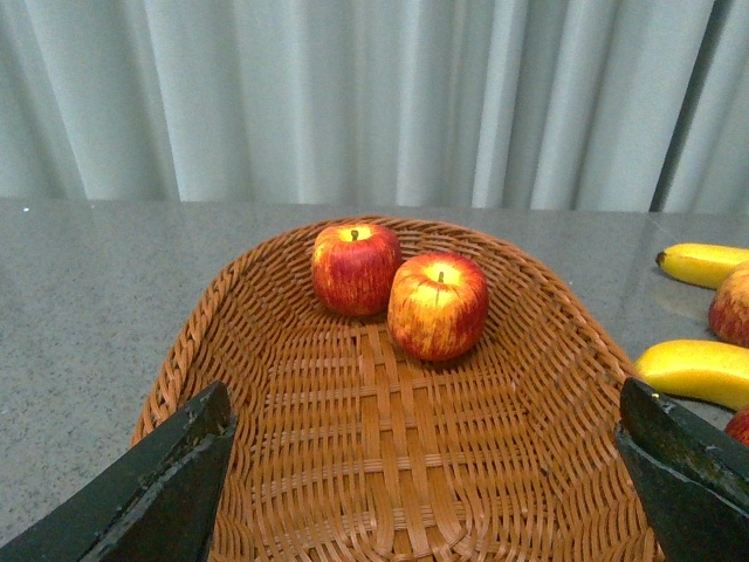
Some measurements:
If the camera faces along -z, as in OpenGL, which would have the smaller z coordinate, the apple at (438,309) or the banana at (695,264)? the banana
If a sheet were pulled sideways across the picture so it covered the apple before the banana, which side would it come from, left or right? left
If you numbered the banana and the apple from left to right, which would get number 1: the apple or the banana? the apple
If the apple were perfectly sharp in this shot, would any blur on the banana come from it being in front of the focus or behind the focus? behind the focus
